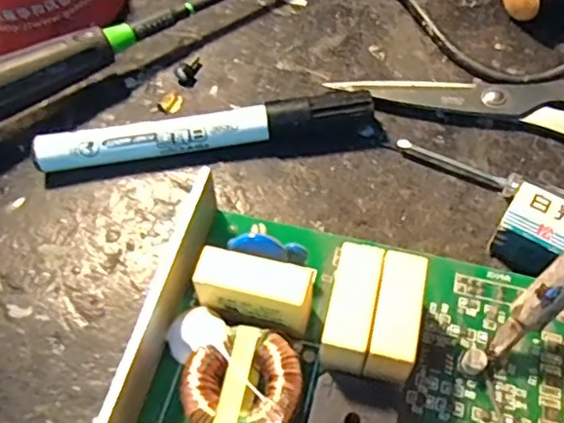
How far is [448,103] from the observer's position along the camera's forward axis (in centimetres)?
25.6

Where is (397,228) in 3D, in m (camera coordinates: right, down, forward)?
(0.045, 0.007, 0.233)

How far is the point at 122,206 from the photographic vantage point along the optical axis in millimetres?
243

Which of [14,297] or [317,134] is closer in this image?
[14,297]

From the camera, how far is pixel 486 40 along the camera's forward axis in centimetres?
28.2

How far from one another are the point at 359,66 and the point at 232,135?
0.243ft

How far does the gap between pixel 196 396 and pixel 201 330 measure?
1.5cm

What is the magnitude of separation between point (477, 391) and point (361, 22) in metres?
0.20

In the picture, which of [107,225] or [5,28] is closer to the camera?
[107,225]

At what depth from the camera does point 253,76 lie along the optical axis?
28.0cm

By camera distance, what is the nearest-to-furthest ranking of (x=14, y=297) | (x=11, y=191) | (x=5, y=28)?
(x=14, y=297), (x=11, y=191), (x=5, y=28)

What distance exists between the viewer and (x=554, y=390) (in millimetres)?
141

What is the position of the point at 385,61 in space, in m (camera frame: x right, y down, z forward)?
(0.048, -0.070, 0.279)

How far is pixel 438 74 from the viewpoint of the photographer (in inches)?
10.77

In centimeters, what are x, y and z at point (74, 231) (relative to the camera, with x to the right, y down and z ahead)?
(-8.2, 0.8, 23.8)

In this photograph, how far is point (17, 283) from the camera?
8.93 inches

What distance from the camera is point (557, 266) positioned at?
5.27 inches

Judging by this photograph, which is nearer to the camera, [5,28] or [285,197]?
[285,197]

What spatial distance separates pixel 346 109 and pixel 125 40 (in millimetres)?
106

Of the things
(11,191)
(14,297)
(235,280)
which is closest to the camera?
(235,280)

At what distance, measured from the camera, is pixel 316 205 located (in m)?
0.24

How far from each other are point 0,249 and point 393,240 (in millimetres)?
154

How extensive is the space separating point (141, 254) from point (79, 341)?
0.128 ft
